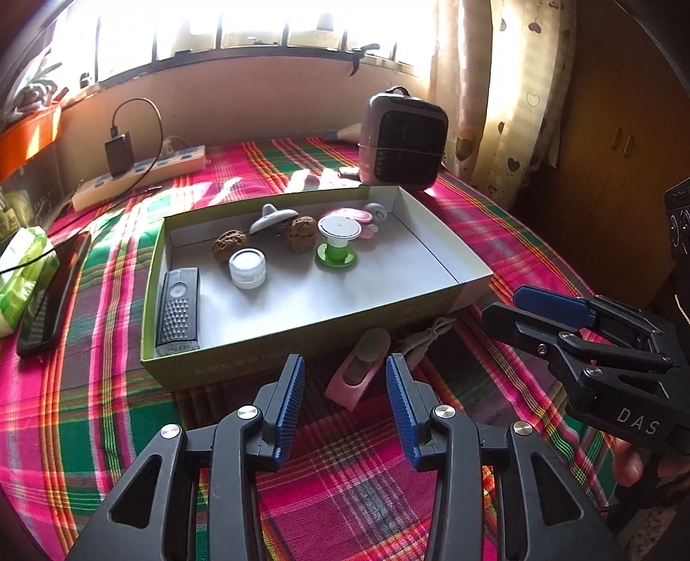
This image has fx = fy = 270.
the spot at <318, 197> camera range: 24.2 centimeters.
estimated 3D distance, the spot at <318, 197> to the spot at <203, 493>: 24.9 centimeters.
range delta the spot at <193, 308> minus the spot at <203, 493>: 5.0 centimeters.
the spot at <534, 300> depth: 13.8 centimeters.
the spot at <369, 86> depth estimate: 49.7 centimeters.
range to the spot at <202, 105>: 38.1 centimeters.
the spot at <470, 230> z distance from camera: 30.4 centimeters.
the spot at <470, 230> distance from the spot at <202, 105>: 54.4 centimeters.
